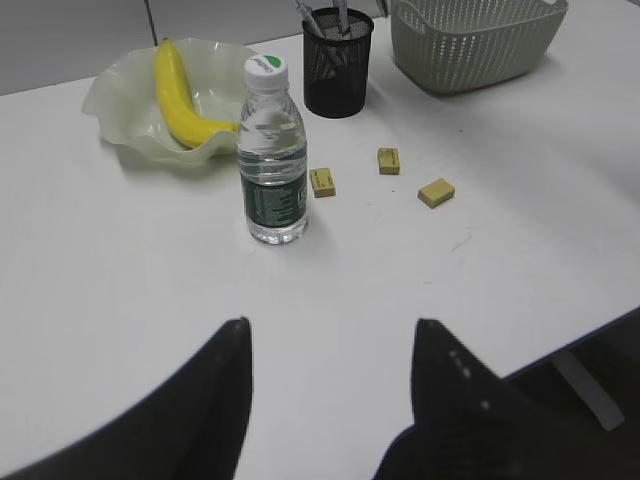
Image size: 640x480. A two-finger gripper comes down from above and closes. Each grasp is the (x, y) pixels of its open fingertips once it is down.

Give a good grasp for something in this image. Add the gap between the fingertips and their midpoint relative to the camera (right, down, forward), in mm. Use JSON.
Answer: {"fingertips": [[228, 108], [305, 105]], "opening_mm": 56, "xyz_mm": [-39, -85, 364]}

